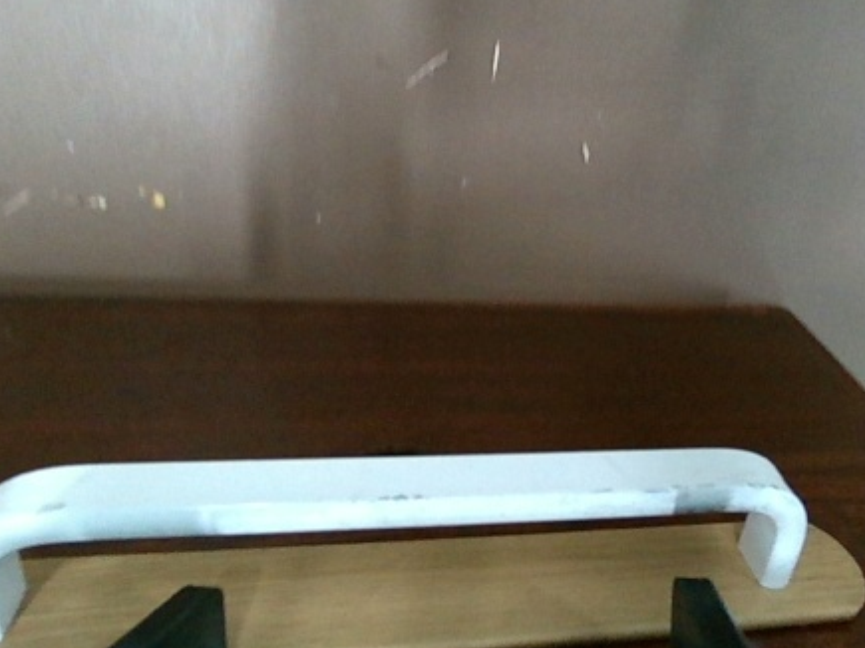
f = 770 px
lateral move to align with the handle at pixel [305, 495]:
2.6 cm to the left
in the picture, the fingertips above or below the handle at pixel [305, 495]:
below
